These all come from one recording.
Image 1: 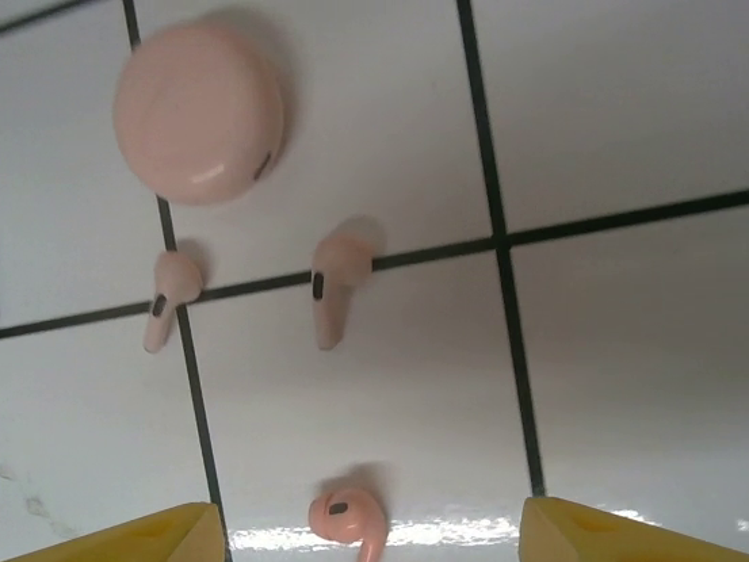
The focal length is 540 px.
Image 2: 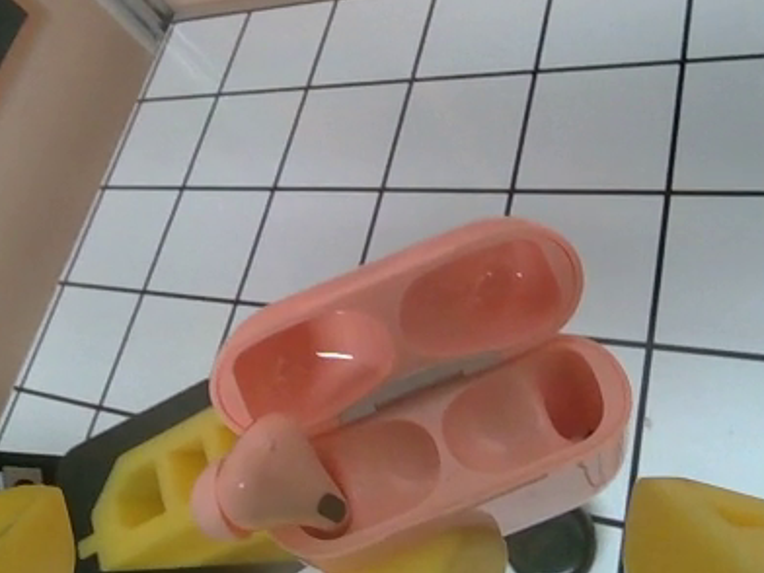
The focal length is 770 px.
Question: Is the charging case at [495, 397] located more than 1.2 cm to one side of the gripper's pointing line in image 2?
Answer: Yes.

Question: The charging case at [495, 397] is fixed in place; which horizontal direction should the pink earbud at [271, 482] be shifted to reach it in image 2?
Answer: right

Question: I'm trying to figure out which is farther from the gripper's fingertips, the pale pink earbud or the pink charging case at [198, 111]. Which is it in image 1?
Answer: pink charging case

